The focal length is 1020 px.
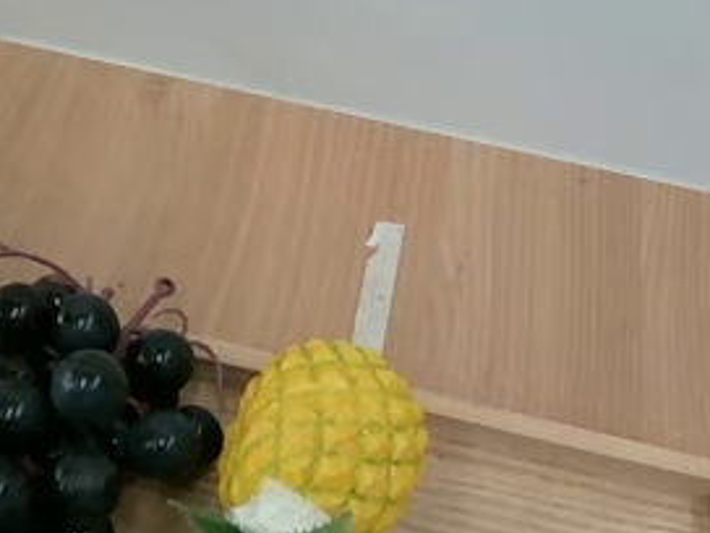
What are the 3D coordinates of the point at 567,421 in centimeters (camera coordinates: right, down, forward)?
(7.5, 5.6, 36.5)

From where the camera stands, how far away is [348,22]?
41.5cm

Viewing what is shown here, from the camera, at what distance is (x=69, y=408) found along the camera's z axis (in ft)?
0.87

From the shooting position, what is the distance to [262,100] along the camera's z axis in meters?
0.45

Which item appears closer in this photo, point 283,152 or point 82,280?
point 82,280

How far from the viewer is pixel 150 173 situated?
411 mm

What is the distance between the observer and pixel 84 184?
1.321 feet

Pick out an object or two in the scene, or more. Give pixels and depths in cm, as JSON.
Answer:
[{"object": "small yellow pineapple", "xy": [324, 442], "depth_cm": 26.8}]

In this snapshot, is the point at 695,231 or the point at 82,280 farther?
the point at 695,231

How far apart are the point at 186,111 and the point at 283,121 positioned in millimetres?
42

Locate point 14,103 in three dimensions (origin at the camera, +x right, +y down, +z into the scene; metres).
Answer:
(-0.145, -0.069, 0.425)

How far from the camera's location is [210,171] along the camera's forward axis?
41.7 centimetres

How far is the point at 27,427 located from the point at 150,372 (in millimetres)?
45

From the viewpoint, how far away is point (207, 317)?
14.60 inches

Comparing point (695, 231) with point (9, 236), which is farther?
point (695, 231)

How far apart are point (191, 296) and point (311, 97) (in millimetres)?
119

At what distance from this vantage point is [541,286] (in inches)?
15.91
